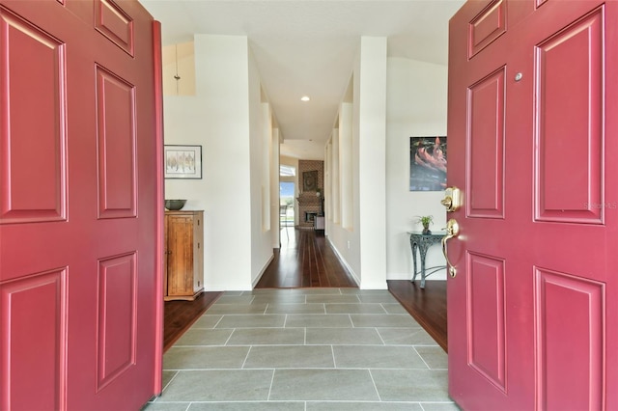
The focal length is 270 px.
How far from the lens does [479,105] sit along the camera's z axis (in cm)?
116

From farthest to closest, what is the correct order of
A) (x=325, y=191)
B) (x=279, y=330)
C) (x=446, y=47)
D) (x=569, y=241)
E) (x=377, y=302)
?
(x=325, y=191)
(x=446, y=47)
(x=377, y=302)
(x=279, y=330)
(x=569, y=241)

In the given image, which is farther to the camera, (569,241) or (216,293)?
(216,293)

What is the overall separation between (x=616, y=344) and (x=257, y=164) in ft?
12.1

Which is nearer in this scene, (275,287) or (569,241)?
(569,241)

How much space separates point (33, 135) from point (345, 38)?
10.8ft

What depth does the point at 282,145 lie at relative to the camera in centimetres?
1040

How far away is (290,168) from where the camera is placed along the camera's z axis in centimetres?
1363

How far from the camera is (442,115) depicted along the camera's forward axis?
3.82m

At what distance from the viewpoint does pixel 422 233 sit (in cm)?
347

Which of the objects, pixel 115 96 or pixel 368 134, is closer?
pixel 115 96

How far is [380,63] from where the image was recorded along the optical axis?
329 centimetres

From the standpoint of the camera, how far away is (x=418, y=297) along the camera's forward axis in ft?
9.89

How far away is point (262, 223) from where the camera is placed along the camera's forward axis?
4.48m

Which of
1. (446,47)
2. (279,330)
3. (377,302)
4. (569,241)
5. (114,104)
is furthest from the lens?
(446,47)

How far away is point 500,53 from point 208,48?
323cm

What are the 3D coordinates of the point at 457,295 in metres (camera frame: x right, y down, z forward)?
(0.71, 0.43, 1.31)

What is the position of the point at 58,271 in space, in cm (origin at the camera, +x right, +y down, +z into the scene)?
(-82, 22, 90)

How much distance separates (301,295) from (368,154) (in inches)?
71.5

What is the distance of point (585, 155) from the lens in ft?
2.49

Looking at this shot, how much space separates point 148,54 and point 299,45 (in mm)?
2580

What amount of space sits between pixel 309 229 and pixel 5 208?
11.5m

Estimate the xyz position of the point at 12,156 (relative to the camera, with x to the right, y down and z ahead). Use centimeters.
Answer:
(-84, -14, 78)
